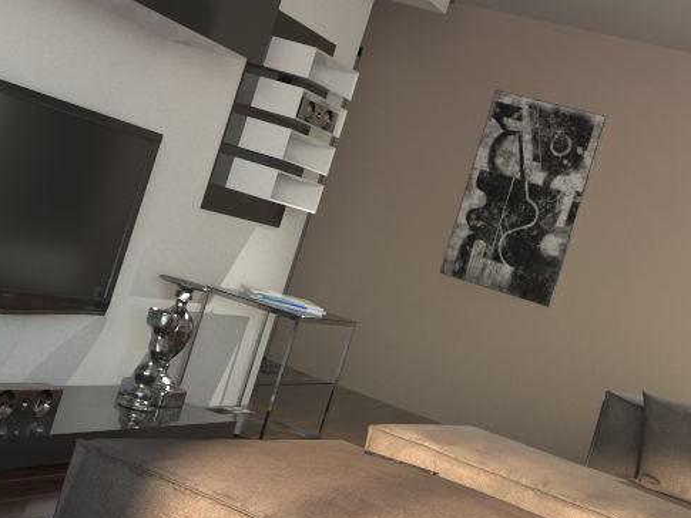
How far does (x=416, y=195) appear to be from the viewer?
7.83m

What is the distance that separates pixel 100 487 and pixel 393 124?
5358 millimetres

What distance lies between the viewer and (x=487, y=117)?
763 cm

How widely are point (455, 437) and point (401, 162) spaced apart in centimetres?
386

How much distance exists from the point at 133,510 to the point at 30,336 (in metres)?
2.03

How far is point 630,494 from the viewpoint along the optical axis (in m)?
3.94

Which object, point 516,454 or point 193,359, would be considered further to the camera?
point 193,359

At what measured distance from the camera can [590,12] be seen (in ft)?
22.4

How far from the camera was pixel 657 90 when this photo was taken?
278 inches

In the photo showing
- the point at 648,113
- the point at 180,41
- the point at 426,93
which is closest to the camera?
the point at 180,41

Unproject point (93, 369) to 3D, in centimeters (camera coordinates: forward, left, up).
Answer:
(510, 94, -42)

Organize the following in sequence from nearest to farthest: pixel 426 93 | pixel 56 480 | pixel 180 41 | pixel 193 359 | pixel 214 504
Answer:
pixel 214 504 → pixel 56 480 → pixel 180 41 → pixel 193 359 → pixel 426 93

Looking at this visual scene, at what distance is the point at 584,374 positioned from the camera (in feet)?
23.2

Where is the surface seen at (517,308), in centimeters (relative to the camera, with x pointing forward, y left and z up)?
(736, -100, -29)

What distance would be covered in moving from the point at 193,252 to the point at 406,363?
8.27 feet

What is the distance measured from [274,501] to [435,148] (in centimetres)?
527

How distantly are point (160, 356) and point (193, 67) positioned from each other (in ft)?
3.71

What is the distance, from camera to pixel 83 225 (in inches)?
179

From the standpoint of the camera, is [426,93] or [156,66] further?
[426,93]

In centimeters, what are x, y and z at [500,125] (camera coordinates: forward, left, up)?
(755, -93, 81)

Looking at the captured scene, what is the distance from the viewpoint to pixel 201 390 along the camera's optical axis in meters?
5.89

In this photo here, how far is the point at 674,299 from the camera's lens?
22.5 feet

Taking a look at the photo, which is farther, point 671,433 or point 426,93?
point 426,93
